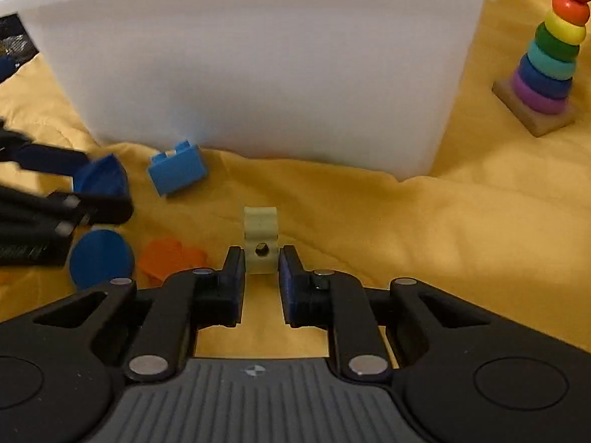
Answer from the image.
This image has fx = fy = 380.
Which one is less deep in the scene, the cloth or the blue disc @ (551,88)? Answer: cloth
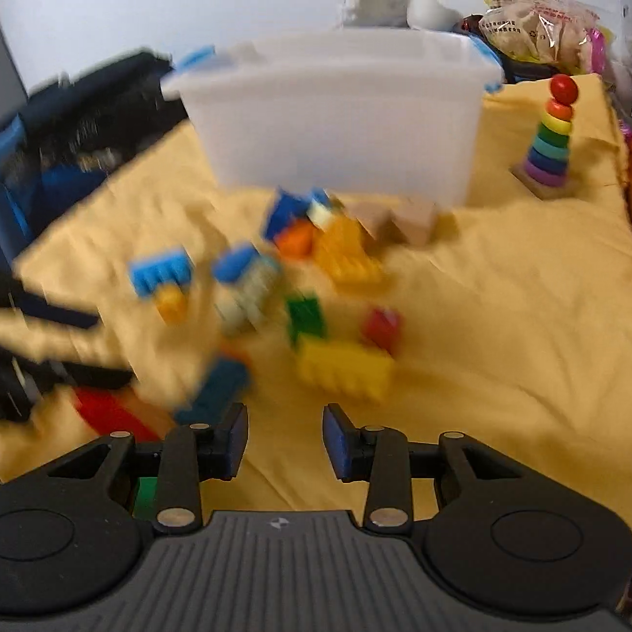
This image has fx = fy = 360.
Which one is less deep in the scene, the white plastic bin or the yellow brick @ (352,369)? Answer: yellow brick
